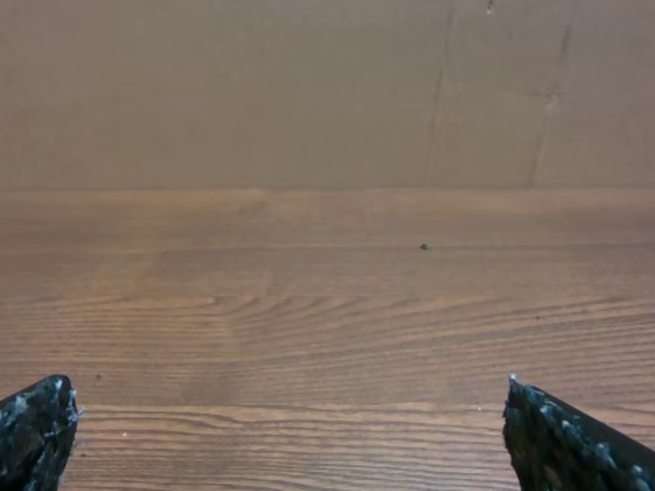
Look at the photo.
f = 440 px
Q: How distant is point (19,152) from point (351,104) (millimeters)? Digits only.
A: 459
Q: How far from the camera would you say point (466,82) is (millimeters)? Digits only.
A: 569
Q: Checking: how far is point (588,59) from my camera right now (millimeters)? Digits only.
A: 563
